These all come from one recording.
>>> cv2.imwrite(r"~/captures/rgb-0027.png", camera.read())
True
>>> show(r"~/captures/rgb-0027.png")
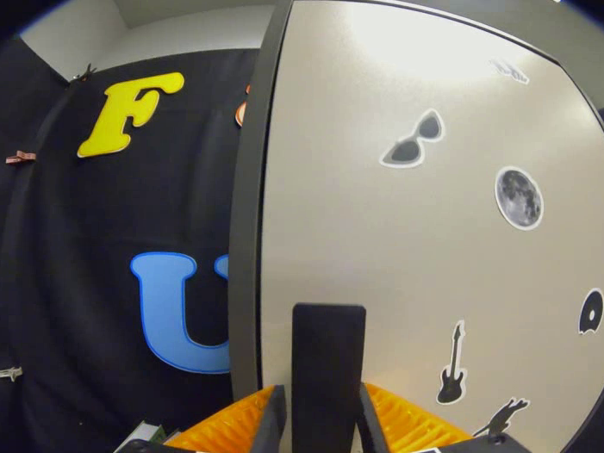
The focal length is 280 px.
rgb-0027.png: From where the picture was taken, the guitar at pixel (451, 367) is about 0.134 m away.
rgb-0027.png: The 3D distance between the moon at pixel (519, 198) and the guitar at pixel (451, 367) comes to 0.137 m.
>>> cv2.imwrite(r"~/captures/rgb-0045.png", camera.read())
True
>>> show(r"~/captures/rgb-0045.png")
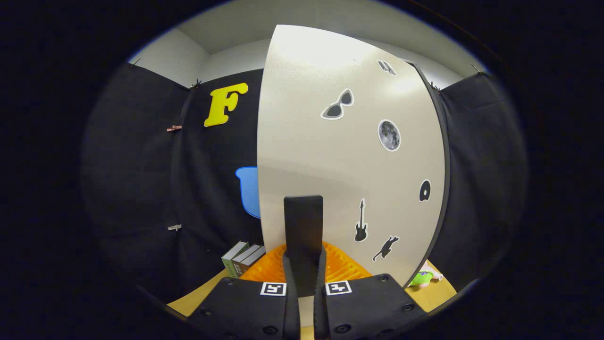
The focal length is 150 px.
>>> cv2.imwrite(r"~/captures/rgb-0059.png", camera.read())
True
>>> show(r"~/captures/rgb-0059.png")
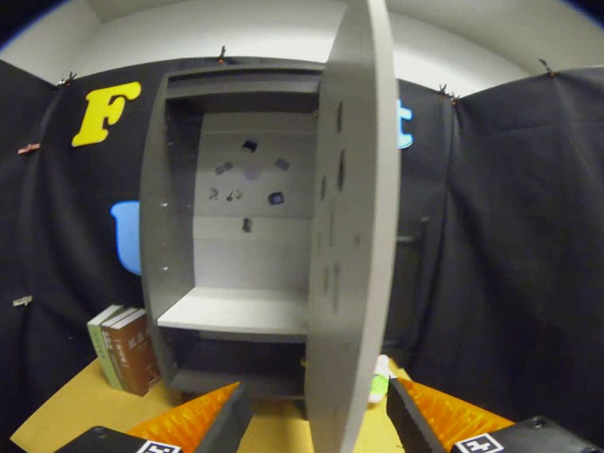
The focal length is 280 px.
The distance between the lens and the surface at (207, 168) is 0.379 m.
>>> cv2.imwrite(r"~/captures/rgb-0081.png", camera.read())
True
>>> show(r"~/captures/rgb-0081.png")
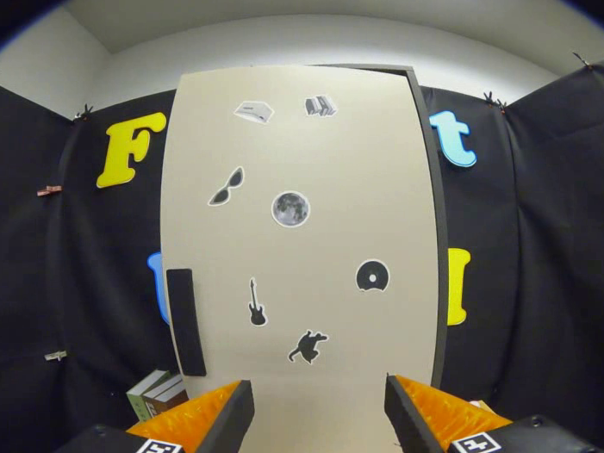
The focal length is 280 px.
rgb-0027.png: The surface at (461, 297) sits 0.142 m from the camera.
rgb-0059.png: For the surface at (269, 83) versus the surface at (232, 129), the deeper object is the surface at (232, 129).
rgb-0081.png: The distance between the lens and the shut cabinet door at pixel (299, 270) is 0.337 m.
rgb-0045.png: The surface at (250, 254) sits 0.212 m from the camera.
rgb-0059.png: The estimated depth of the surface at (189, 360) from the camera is 0.325 m.
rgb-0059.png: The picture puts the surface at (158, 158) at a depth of 0.271 m.
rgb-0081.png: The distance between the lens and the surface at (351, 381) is 0.319 m.
